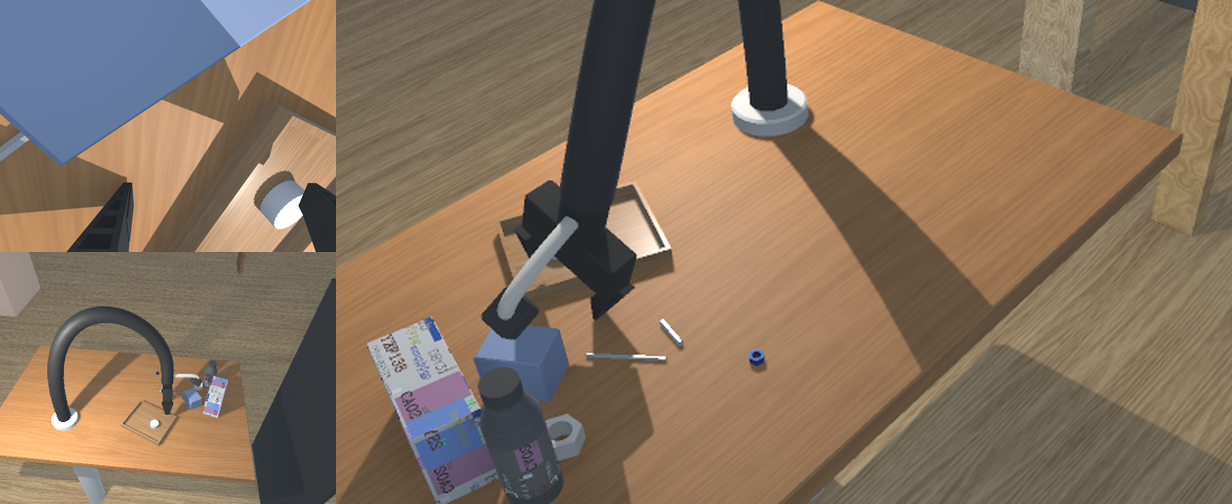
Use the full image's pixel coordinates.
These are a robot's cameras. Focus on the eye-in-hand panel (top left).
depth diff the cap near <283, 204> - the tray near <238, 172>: 1.1 in
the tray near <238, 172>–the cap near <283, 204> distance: 2.0 in
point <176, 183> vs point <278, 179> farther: point <278, 179>
